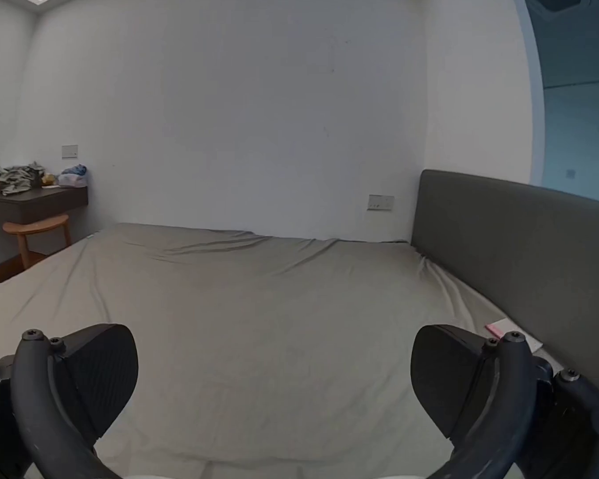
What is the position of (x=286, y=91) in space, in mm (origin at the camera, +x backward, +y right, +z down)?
(-1281, -60, -847)

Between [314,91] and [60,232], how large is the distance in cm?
179.1

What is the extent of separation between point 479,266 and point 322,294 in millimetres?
724

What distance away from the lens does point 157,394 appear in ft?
1.375

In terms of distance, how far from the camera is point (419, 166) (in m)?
1.498

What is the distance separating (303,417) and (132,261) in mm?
950

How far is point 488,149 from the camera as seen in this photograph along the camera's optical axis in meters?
0.922

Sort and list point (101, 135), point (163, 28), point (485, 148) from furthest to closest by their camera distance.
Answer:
point (101, 135)
point (163, 28)
point (485, 148)

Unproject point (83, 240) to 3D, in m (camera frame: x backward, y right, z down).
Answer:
(-1.050, -1.186, 0.043)

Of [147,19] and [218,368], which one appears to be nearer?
[218,368]

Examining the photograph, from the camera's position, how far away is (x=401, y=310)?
864mm

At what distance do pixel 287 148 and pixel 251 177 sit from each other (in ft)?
0.880

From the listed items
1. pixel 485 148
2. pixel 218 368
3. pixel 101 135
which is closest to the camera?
pixel 218 368

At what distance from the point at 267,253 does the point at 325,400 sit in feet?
2.808

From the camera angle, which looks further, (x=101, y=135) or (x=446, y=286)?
(x=101, y=135)

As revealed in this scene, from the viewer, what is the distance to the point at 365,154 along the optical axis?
1442 mm

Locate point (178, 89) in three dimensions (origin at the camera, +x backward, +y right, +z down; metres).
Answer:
(-1.200, -0.715, -0.891)

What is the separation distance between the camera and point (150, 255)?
3.446ft

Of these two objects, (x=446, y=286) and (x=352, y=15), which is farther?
(x=352, y=15)

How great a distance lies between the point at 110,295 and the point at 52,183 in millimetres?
1356

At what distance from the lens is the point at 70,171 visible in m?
1.173

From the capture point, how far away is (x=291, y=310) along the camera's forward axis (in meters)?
0.823

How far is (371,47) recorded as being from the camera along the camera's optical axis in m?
1.229
